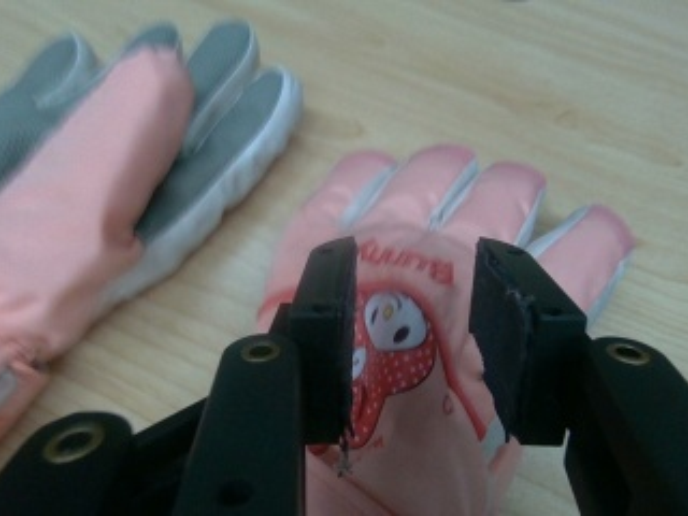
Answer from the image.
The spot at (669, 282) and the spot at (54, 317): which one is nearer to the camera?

the spot at (54, 317)

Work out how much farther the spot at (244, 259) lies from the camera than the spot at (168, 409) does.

2.8 centimeters

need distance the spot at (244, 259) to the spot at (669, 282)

17.6 centimeters

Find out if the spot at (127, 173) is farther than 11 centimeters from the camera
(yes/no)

yes

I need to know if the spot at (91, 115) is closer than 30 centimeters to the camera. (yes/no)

yes

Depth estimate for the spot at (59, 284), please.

13.4 centimeters

